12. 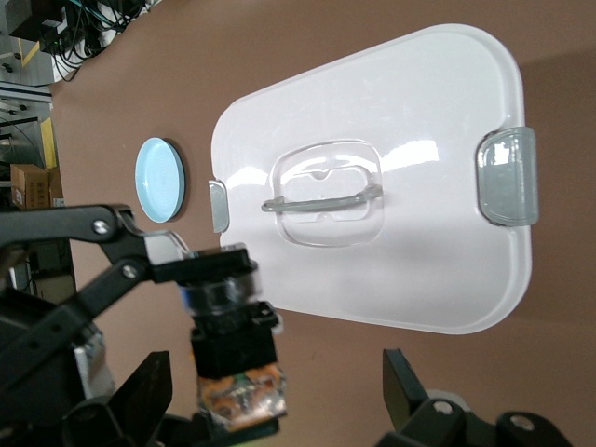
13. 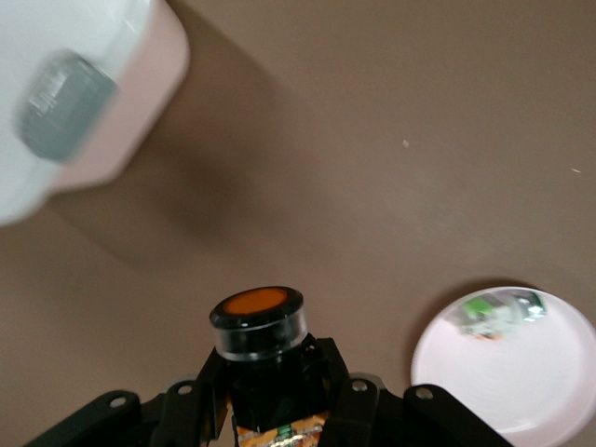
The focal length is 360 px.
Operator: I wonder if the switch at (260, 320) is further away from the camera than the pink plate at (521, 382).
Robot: Nope
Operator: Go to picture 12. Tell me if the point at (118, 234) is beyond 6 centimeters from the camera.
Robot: Yep
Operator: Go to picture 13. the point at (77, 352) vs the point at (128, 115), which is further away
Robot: The point at (77, 352)
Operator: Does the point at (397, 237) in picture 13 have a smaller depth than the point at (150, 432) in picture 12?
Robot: Nope
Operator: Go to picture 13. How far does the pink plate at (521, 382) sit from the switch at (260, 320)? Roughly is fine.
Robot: 38 centimeters
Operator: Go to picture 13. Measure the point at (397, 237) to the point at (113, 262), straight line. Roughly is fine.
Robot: 31 centimeters
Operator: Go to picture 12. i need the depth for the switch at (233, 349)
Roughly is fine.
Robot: 15 centimeters
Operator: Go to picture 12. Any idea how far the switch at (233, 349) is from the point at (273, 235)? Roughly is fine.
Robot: 24 centimeters
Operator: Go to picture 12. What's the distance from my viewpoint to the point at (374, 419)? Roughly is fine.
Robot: 51 centimeters
